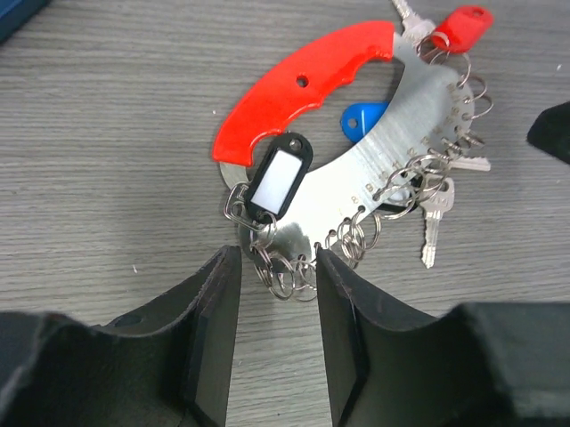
Is the red grip at (464, 27) rightward of where the gripper currently is? (yes/no)
yes
Is the gripper pointing at the red handle at (297, 84) tightly enough, meaning within 20 mm? (yes/no)
no
how much further does the gripper need to advance to be level with the red grip at (464, 27)
Report lengths in millimeters. Just the number.
117
How far away from the fingertips is the blue tag at (361, 116)? Report lengths in millimeters. Just the number.
92
Would the red handle at (297, 84) remain out ahead of the end effector after it moves 34 mm forward? (yes/no)
yes
